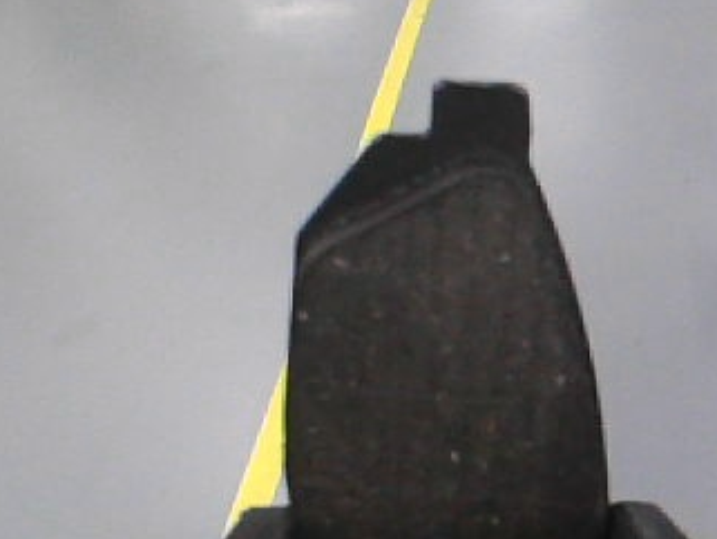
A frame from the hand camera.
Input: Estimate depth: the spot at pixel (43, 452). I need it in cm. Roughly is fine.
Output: Maybe 170 cm.
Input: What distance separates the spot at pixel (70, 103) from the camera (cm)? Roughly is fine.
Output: Roughly 279 cm from the viewpoint.
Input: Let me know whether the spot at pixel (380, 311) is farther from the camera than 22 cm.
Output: nope
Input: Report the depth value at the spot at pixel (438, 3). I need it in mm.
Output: Maybe 3128 mm.
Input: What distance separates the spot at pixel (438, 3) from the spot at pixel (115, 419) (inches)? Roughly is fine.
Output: Just about 71 in.
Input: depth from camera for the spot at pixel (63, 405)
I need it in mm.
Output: Close to 1788 mm.
